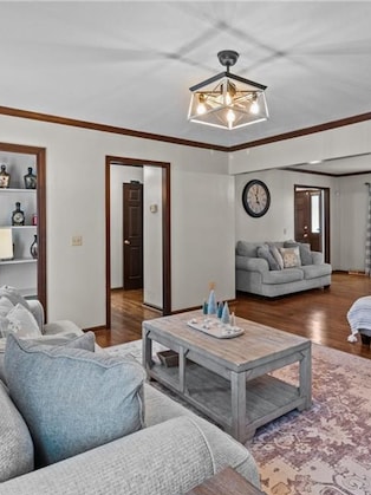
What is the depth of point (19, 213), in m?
4.58
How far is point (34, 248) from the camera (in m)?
4.63
